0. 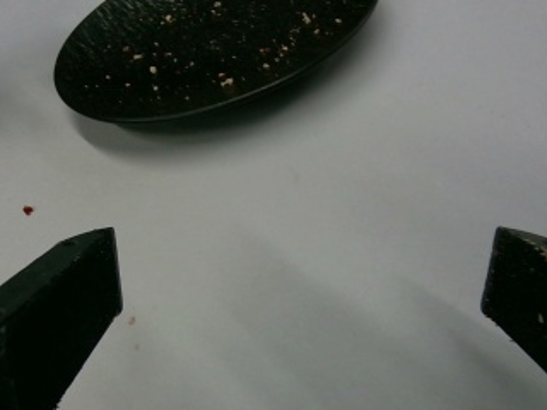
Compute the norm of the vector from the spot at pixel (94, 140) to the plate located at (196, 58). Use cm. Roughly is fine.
About 8 centimetres, straight-line.

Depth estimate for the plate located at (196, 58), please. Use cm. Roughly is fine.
Maybe 23 centimetres.

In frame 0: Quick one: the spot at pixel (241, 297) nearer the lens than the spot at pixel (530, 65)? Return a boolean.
true

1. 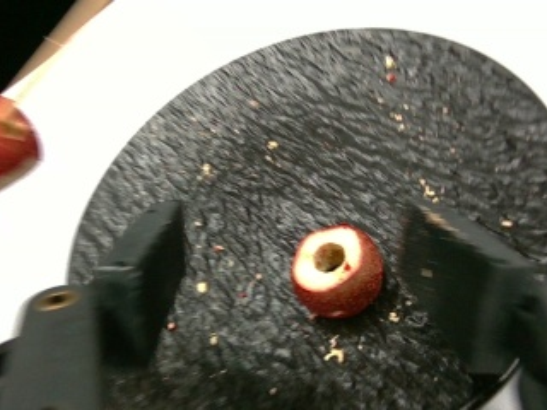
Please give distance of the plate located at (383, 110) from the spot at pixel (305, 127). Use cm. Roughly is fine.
Approximately 4 centimetres.

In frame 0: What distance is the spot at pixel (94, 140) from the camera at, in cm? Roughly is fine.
22 centimetres.

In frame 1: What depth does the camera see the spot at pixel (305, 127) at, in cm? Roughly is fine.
19 centimetres from the camera.

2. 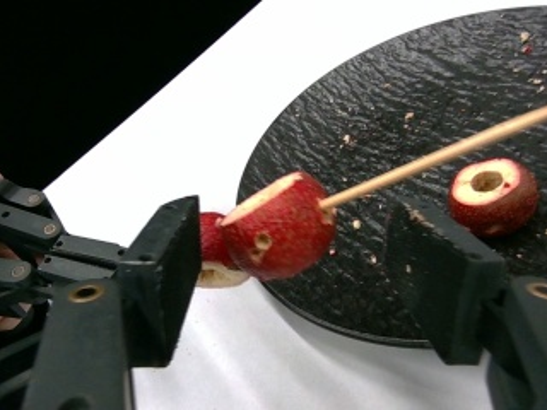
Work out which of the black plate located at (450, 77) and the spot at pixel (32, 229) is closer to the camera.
It looks like the spot at pixel (32, 229) is nearer.

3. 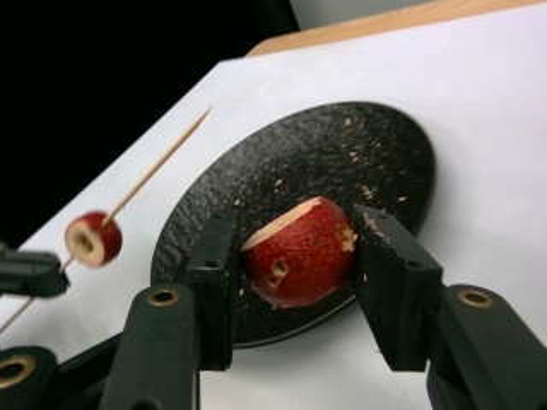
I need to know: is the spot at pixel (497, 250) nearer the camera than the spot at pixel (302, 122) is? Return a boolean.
true

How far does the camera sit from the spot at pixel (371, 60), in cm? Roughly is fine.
Depth: 37 centimetres.

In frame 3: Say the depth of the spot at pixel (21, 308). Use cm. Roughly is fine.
That's 40 centimetres.

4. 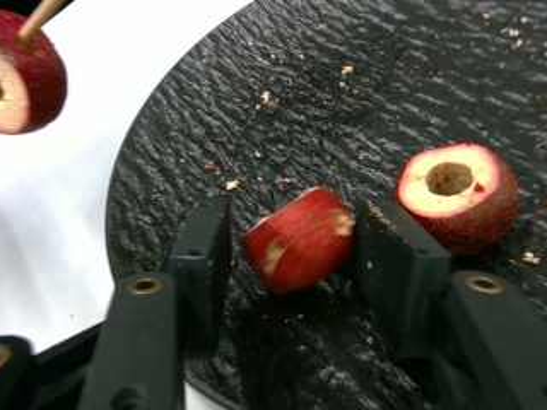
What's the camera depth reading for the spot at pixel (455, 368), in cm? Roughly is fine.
Roughly 6 centimetres from the viewpoint.

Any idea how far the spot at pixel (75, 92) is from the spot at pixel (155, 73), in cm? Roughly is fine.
Around 8 centimetres, point to point.

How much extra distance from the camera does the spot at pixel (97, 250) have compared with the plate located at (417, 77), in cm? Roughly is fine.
3 centimetres behind.

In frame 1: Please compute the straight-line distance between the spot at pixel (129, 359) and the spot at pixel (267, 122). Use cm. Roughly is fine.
15 centimetres or so.

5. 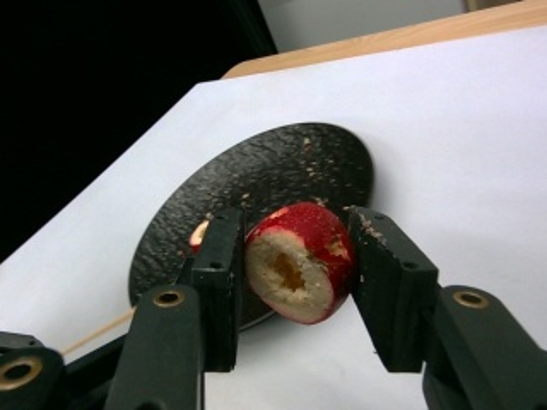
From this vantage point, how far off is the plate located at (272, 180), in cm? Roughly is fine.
Its depth is about 31 centimetres.

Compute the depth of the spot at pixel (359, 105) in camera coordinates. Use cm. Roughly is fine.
The depth is 35 centimetres.

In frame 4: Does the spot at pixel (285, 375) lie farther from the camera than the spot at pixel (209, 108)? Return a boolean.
false

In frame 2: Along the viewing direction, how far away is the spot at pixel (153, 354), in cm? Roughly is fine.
About 7 centimetres from the camera.

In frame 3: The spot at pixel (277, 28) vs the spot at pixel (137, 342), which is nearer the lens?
The spot at pixel (137, 342) is the nearer one.

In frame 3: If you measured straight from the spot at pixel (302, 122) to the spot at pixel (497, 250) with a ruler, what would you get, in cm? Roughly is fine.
18 centimetres or so.

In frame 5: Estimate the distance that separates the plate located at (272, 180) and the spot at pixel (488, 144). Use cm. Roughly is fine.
The distance is about 16 centimetres.

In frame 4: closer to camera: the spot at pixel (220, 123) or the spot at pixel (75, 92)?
The spot at pixel (220, 123), it seems.

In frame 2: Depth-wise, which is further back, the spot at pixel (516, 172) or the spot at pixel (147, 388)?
The spot at pixel (147, 388) is further away.

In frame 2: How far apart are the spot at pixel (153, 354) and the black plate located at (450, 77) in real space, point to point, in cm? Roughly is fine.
22 centimetres or so.

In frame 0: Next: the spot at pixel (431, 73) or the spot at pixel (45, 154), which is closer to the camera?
Should be the spot at pixel (431, 73).

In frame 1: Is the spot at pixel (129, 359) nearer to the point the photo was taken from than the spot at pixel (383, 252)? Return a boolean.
true

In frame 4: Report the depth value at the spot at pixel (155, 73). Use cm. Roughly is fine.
I'd say 25 centimetres.

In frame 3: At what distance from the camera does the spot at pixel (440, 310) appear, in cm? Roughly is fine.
7 centimetres or so.

